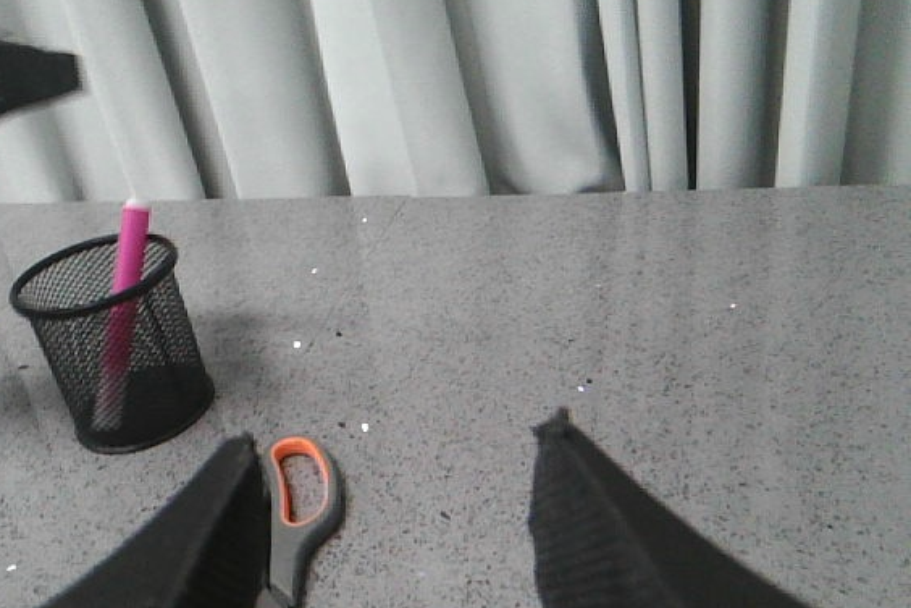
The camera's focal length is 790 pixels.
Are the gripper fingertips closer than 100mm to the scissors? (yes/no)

No.

